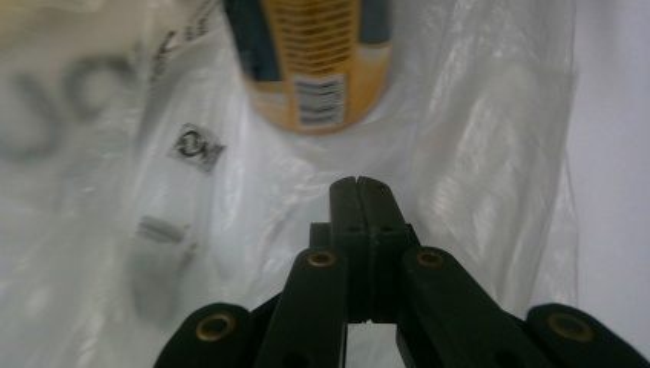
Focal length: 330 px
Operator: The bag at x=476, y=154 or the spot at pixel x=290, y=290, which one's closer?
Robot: The spot at pixel x=290, y=290
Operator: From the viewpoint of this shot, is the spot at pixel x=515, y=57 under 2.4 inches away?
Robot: No
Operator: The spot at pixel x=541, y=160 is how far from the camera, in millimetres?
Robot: 132 millimetres
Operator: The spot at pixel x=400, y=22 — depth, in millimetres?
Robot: 145 millimetres
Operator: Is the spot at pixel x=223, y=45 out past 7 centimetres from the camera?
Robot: Yes
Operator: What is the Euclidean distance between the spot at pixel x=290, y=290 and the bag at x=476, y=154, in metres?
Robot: 0.088 metres
